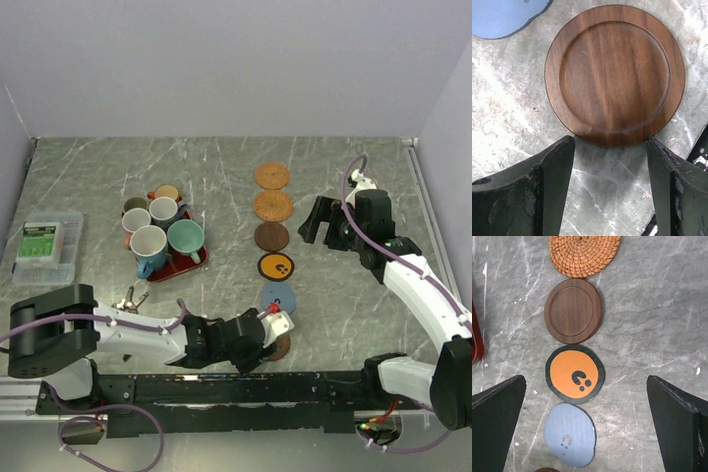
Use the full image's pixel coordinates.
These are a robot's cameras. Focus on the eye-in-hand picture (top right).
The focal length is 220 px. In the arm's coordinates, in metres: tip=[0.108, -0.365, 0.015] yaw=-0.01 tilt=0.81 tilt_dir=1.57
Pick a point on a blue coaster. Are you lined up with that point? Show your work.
Blue coaster: at (493, 9)
Going straight down, the gripper lands at: (609, 139)
Gap right in the picture ≈ -0.076 m
Gap up in the picture ≈ 0.085 m
Picture right, in the arm's axes = (cos(yaw), sin(yaw)) = (cos(-0.01), sin(-0.01)) = (1.000, -0.010)
Picture up, in the arm's axes = (-sin(yaw), cos(yaw)) = (0.010, 1.000)
Move = gap right × picture right + gap up × picture up = -0.076 × (1.000, -0.010) + 0.085 × (0.010, 1.000) = (-0.075, 0.086) m
New position = tip + move = (0.108, -0.365) + (-0.075, 0.086) = (0.033, -0.279) m
Distance to move = √((-0.075)² + 0.086²) = 0.114 m
Lined up (within 0.02 m)? 0.114 ≥ 0.02, so no
